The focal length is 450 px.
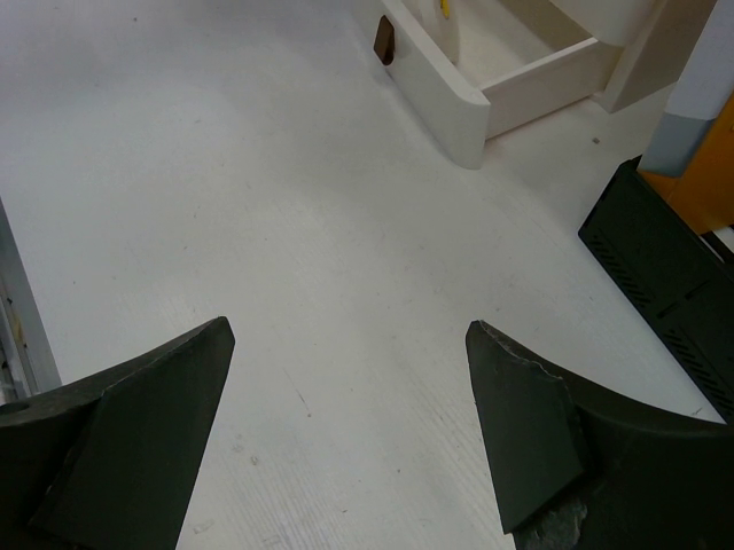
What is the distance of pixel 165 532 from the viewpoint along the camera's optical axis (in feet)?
0.337

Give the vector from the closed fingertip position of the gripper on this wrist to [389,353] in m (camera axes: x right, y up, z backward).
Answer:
(0.022, -0.036, -0.181)

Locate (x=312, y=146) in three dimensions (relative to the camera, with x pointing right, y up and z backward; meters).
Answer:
(-0.051, 0.126, -0.417)

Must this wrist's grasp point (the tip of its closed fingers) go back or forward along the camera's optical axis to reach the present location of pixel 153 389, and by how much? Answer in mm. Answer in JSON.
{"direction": "back", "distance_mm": 54}

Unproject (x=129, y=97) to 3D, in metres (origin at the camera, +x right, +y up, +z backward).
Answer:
(-0.253, 0.196, -0.473)

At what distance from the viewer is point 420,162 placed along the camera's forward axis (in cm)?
39.6

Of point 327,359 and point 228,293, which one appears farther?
point 228,293

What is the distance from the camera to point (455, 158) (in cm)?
38.7

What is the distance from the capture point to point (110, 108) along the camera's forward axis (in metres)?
0.469

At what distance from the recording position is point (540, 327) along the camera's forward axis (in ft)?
1.068

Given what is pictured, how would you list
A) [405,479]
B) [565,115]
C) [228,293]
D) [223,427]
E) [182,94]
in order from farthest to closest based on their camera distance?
[182,94], [565,115], [228,293], [223,427], [405,479]

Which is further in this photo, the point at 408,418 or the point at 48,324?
the point at 48,324

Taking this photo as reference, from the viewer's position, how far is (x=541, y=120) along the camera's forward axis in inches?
15.75

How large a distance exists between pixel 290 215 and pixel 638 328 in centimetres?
28.3

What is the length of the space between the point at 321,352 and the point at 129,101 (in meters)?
0.353

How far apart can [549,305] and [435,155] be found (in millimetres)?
164

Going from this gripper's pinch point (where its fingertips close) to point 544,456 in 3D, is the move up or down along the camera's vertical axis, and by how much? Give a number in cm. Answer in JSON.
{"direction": "down", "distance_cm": 1.8}

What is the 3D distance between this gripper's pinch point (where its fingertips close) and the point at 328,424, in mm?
186

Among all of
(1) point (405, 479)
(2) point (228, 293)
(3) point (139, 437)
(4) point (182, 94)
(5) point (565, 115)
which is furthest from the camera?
(4) point (182, 94)

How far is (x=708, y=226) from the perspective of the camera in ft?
1.076

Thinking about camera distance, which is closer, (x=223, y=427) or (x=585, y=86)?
(x=223, y=427)

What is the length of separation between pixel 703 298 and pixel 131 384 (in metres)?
0.296

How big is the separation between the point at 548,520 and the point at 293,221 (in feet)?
1.087

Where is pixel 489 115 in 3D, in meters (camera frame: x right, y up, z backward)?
(0.097, 0.134, -0.358)

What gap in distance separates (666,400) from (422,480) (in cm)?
17.1

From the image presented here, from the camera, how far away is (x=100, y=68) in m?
0.498

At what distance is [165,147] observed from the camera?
43.8 centimetres
